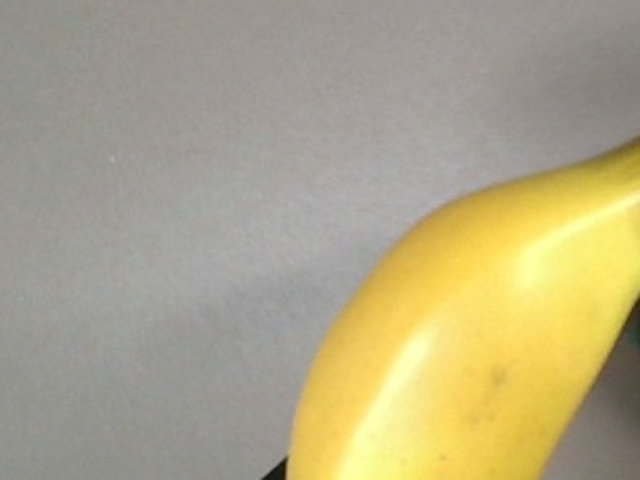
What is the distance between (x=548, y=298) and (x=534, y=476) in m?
0.029

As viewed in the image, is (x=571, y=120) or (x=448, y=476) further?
(x=571, y=120)

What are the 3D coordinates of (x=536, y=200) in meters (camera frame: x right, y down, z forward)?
(0.032, -0.006, 0.117)

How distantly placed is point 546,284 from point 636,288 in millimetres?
16

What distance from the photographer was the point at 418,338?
0.379ft

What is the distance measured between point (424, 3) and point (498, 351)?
179 mm

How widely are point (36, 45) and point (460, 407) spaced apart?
251 mm

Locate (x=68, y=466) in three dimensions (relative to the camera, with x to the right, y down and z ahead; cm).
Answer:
(-9.2, 8.4, 32.4)

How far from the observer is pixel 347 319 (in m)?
0.130

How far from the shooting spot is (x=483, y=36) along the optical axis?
259mm

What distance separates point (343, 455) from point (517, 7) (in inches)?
7.18

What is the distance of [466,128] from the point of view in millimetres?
264

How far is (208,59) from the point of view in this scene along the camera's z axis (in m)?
0.291

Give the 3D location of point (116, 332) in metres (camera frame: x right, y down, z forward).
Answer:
(-0.072, 0.033, 0.312)

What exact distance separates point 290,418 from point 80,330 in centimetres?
8.5

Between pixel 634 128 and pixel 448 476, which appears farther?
pixel 634 128

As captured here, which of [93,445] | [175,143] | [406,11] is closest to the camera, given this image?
[406,11]

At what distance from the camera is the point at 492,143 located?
0.858ft

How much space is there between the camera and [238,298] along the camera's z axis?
0.296 metres

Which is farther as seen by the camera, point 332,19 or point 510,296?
point 332,19

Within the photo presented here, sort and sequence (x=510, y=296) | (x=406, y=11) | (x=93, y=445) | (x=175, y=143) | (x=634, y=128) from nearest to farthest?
(x=510, y=296) → (x=634, y=128) → (x=406, y=11) → (x=175, y=143) → (x=93, y=445)

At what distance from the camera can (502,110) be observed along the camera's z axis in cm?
26.0

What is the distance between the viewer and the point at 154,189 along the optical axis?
30.2cm
